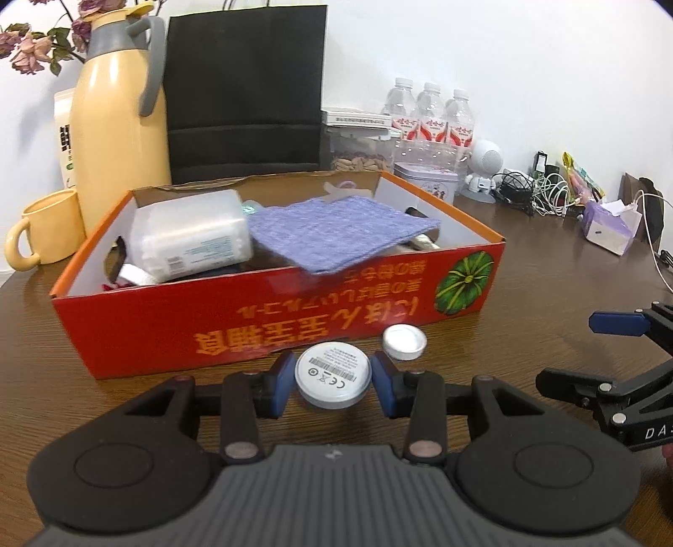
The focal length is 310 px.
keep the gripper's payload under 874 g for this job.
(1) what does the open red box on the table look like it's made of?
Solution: it looks like it's made of cardboard.
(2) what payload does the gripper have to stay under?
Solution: 874 g
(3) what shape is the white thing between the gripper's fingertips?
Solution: a round, flat disc
(4) Estimate depth: pixel (131,94).
Solution: 10.0 inches.
(5) The yellow thermos at (122,118) — depth?
Solution: 10.3 inches.
(6) which one closer to camera, pixel (137,254) or the white round disc at (332,375)?
Solution: The white round disc at (332,375).
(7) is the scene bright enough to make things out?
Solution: yes, it's evenly lit and bright enough to see things clearly.
(8) What's the depth of the red cardboard box at (168,333) in this frame?
Solution: 6.5 inches.
